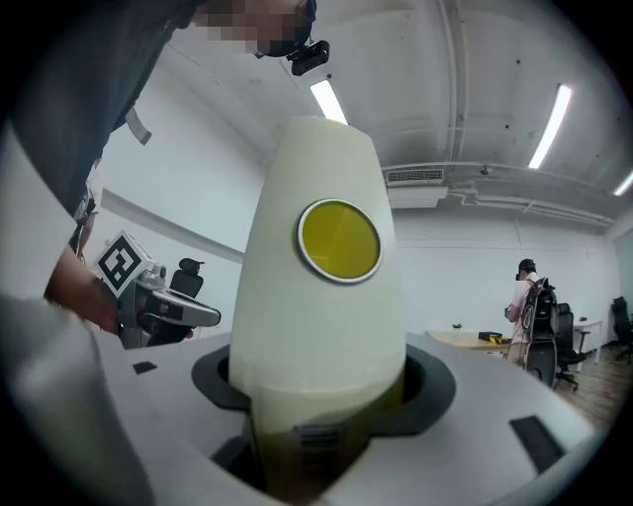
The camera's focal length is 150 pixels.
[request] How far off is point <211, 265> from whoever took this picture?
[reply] 176.1 cm.
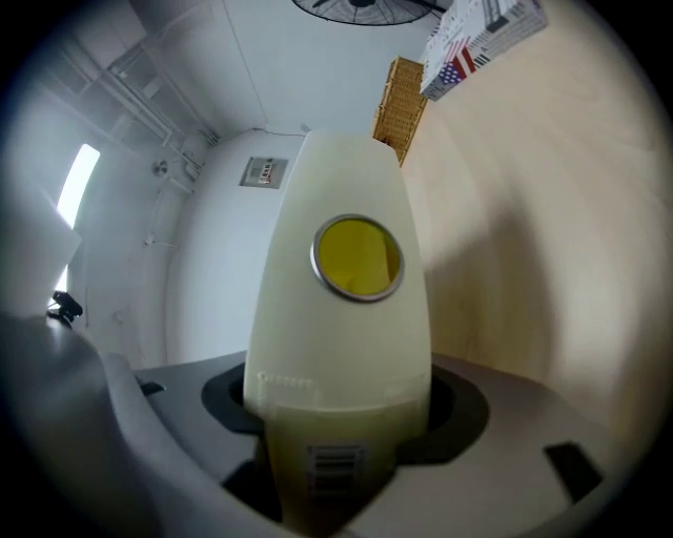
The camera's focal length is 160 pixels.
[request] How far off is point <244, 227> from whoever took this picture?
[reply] 166.5 cm.
